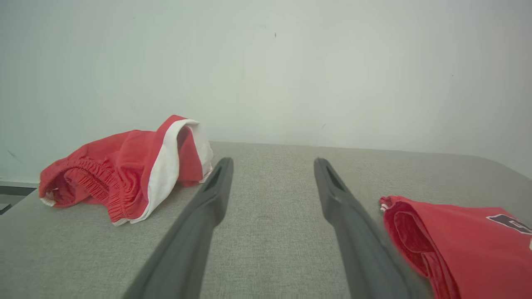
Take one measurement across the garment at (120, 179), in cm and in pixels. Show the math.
Actual span: about 22.4 cm
Edges: (46, 204), (211, 150)
Span in the image = sqrt((211 - 46)^2 + (204 - 150)^2) = 174 px
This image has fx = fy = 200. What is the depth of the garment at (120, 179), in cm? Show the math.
Distance = focal length * actual span / span in the image = 200 * 22.4 / 174 = 25.7 cm
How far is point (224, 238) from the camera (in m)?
0.233
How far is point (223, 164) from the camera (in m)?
0.098
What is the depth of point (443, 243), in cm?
19.3
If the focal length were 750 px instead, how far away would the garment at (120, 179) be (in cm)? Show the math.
Distance = focal length * actual span / span in the image = 750 * 22.4 / 174 = 96.6 cm
